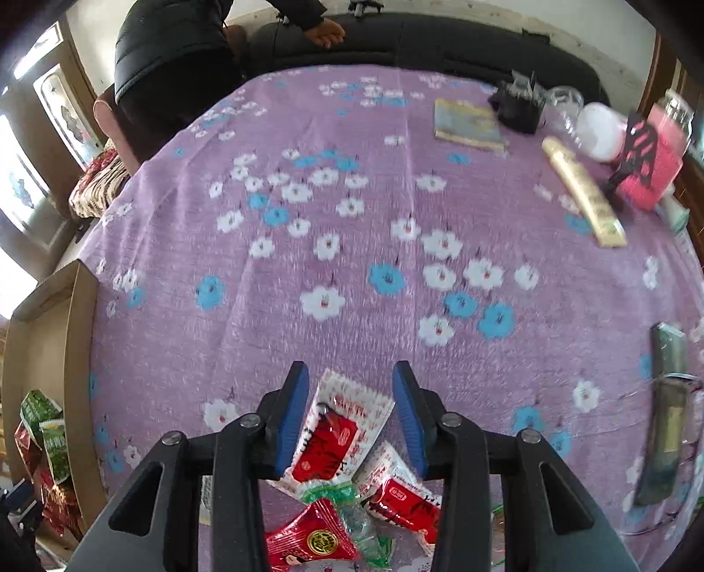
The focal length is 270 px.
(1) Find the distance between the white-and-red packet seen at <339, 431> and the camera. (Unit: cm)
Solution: 11.8 cm.
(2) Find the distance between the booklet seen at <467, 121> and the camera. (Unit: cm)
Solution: 24.5 cm.
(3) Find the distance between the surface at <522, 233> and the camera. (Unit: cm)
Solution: 17.2 cm.
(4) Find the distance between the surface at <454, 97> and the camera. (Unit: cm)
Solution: 28.3 cm.
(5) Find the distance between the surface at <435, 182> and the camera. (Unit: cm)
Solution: 20.0 cm.
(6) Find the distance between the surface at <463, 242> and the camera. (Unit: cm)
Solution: 17.2 cm.
